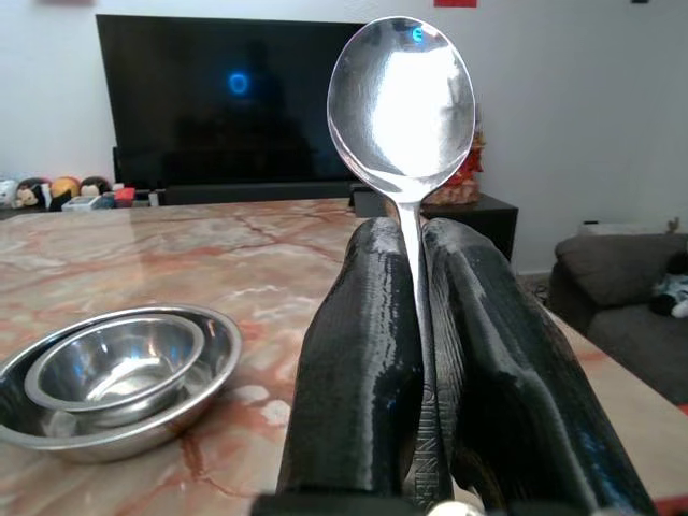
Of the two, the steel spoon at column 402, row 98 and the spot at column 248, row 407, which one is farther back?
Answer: the spot at column 248, row 407
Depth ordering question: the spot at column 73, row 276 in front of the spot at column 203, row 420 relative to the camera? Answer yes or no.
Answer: no
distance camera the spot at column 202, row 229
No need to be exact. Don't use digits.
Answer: eight hundred thirty-two millimetres
